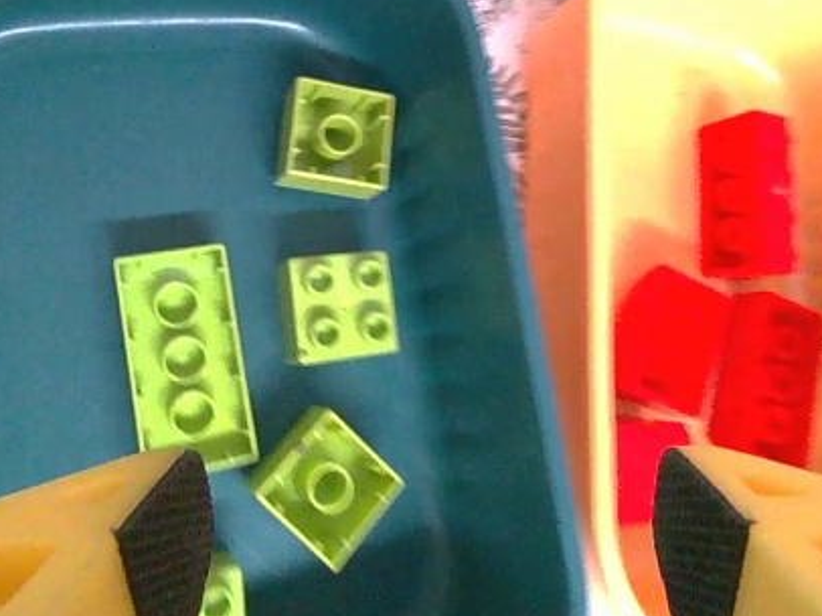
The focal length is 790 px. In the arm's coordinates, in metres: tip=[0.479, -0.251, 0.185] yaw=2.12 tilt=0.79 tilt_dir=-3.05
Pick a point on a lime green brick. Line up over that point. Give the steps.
Lime green brick: pixel (175, 294)
Where the gripper would land: (220, 431)
Offset right in the picture ≈ -0.015 m
Offset up in the picture ≈ 0.039 m
Picture right, in the arm's axes = (cos(yaw), sin(yaw)) = (cos(2.12), sin(2.12)) = (-0.522, 0.853)
Picture up, in the arm's axes = (-sin(yaw), cos(yaw)) = (-0.853, -0.522)
Move = offset right × picture right + offset up × picture up = -0.015 × (-0.522, 0.853) + 0.039 × (-0.853, -0.522) = (-0.025, -0.033) m
New position = tip + move = (0.479, -0.251) + (-0.025, -0.033) = (0.454, -0.284) m
Length of the move = √((-0.025)² + (-0.033)²) = 0.041 m
Already lined up (within 0.02 m)? 0.041 ≥ 0.02, so no
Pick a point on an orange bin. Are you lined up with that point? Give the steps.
Orange bin: pixel (709, 17)
Where the gripper would land: (220, 431)
Offset right in the picture ≈ 0.194 m
Offset up in the picture ≈ 0.162 m
Picture right, in the arm's axes = (cos(yaw), sin(yaw)) = (cos(2.12), sin(2.12)) = (-0.522, 0.853)
Picture up, in the arm's axes = (-sin(yaw), cos(yaw)) = (-0.853, -0.522)
Move = offset right × picture right + offset up × picture up = 0.194 × (-0.522, 0.853) + 0.162 × (-0.853, -0.522) = (-0.239, 0.081) m
New position = tip + move = (0.479, -0.251) + (-0.239, 0.081) = (0.240, -0.170) m
Length of the move = √((-0.239)² + 0.081²) = 0.252 m
Lined up (within 0.02 m)? 0.252 ≥ 0.02, so no
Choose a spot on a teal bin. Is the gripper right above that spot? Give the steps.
Teal bin: pixel (49, 61)
Where the gripper would land: (220, 431)
Offset right in the picture ≈ -0.055 m
Offset up in the picture ≈ 0.110 m
Picture right, in the arm's axes = (cos(yaw), sin(yaw)) = (cos(2.12), sin(2.12)) = (-0.522, 0.853)
Picture up, in the arm's axes = (-sin(yaw), cos(yaw)) = (-0.853, -0.522)
Move = offset right × picture right + offset up × picture up = -0.055 × (-0.522, 0.853) + 0.110 × (-0.853, -0.522) = (-0.065, -0.104) m
New position = tip + move = (0.479, -0.251) + (-0.065, -0.104) = (0.414, -0.355) m
Length of the move = √((-0.065)² + (-0.104)²) = 0.123 m
Lined up (within 0.02 m)? 0.123 ≥ 0.02, so no
